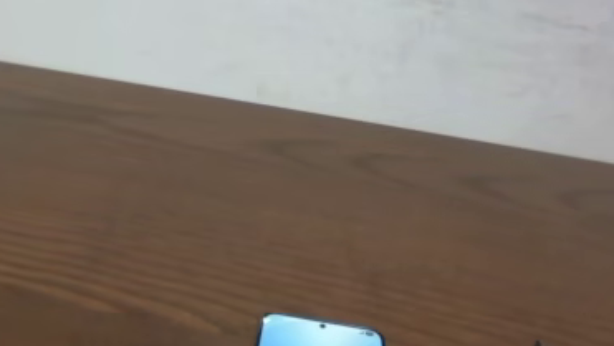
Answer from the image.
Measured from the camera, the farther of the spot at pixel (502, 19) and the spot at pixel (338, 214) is the spot at pixel (502, 19).
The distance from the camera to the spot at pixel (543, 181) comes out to 566 mm.
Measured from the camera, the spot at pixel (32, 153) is 453 mm away.
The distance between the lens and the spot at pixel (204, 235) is 395 mm.
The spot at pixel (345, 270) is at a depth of 387 mm.
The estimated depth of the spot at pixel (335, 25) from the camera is 576 mm.
